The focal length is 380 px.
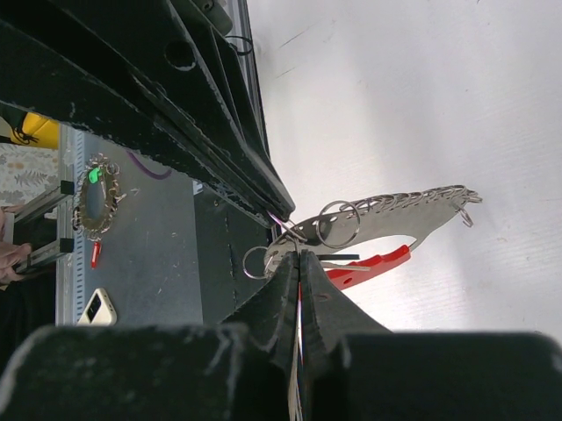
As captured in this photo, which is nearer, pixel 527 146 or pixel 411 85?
pixel 527 146

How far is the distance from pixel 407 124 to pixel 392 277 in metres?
0.153

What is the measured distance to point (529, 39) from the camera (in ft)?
1.023

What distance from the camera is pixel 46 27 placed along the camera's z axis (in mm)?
93

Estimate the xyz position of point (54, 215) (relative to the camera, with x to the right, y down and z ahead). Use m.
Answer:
(-0.515, 0.011, 0.891)

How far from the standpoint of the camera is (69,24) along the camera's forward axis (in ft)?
0.310

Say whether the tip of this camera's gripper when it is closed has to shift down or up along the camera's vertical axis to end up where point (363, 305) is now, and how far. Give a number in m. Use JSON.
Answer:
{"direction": "down", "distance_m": 0.077}

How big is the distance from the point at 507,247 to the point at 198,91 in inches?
11.41

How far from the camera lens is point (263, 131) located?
0.517m

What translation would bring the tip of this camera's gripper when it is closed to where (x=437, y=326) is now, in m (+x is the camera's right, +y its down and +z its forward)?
(0.132, 0.085, 0.180)

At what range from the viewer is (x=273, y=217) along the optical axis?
0.526ft

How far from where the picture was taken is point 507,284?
29.9 centimetres

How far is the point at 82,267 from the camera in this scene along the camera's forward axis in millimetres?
766

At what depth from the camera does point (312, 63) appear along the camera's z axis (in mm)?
464

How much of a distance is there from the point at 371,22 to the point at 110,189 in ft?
1.795

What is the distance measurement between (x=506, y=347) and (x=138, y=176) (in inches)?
27.59

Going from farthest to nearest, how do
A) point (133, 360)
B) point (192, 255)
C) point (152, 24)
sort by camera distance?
point (192, 255), point (152, 24), point (133, 360)

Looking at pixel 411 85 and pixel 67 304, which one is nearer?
pixel 411 85

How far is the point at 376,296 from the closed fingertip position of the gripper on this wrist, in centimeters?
24.6

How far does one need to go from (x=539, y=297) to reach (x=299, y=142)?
0.962 ft

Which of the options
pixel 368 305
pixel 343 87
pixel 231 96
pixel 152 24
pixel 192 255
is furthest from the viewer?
pixel 192 255

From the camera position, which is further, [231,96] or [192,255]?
[192,255]

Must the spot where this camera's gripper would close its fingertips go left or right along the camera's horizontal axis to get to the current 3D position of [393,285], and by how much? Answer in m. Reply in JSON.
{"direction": "right", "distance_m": 0.102}

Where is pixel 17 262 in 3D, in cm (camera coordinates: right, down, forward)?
(-61.9, 12.3, 92.1)

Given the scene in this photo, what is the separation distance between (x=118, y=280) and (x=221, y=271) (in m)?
0.263

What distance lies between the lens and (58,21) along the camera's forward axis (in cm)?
9.3

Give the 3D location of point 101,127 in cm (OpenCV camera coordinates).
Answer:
(-5.4, -2.5, 11.7)
